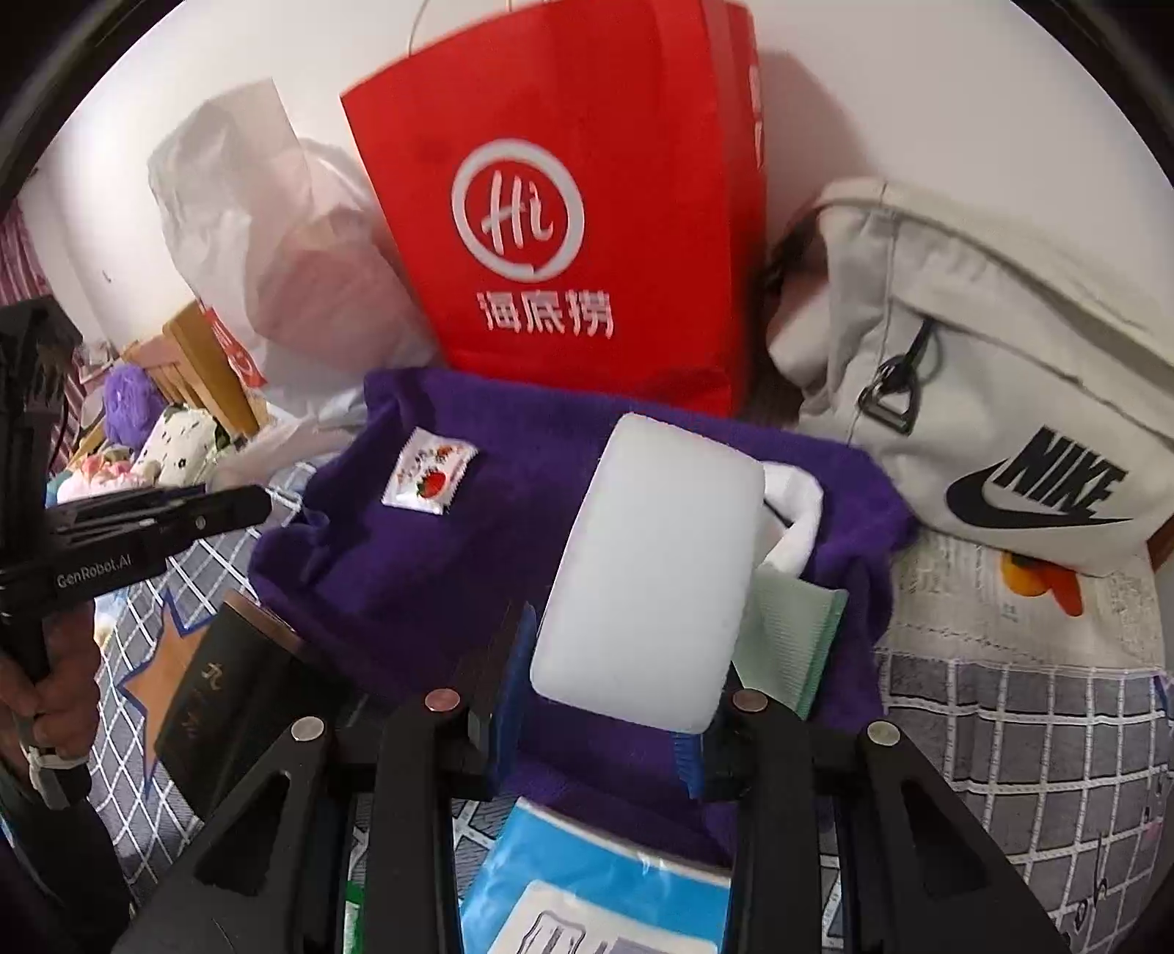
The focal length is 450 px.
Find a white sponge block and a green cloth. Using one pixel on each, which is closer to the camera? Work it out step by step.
White sponge block: at (654, 566), depth ≈ 7.6 cm
Green cloth: at (793, 646), depth ≈ 16.4 cm
Comparison: 7.6 < 16.4
Closer: white sponge block
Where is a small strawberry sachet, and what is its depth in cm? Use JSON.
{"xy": [430, 481], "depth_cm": 29.0}
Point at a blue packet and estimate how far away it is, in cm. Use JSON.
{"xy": [602, 881], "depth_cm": 10.0}
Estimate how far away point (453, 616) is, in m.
0.229
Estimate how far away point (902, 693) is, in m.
0.163
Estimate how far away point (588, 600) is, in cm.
7.3
